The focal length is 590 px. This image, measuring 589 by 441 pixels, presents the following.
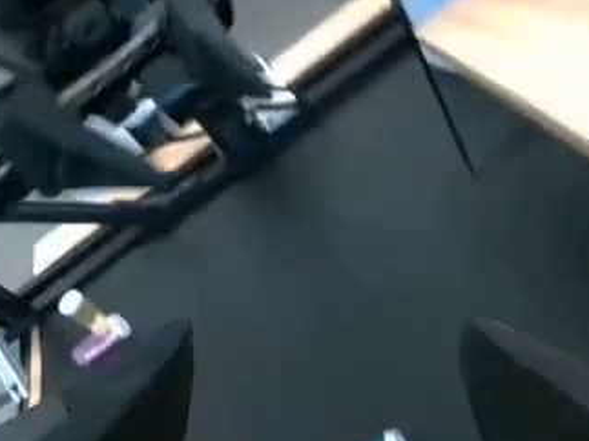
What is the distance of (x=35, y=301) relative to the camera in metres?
0.737

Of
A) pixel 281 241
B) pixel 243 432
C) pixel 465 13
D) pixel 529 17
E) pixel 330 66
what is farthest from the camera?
pixel 330 66

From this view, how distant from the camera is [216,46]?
289 mm

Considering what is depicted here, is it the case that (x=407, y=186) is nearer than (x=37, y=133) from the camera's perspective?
No

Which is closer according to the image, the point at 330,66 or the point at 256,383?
the point at 256,383

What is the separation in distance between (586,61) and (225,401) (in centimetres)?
36.3

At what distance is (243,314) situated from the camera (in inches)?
21.61

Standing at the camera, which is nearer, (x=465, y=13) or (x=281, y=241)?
(x=465, y=13)

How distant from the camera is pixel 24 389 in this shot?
25.59 inches

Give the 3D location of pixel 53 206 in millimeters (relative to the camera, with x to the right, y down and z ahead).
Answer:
(-275, -16, 660)

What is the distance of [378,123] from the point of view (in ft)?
2.066

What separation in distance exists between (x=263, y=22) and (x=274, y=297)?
2.703 m

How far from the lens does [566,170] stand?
0.469 m

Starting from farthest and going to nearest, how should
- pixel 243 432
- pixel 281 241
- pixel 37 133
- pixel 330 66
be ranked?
pixel 330 66, pixel 281 241, pixel 243 432, pixel 37 133

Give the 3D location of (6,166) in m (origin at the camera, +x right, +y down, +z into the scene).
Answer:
(-0.134, -0.025, 0.268)

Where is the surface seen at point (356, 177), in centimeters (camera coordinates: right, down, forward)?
(6.1, -4.2, 59.2)

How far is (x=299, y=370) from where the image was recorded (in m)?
0.474

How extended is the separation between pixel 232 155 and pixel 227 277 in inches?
6.53

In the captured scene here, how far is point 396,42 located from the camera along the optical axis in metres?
0.689

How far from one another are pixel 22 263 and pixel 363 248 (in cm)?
52.0

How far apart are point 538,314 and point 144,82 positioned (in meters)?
0.296

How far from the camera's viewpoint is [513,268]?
43.6cm

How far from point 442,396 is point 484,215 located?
156 mm
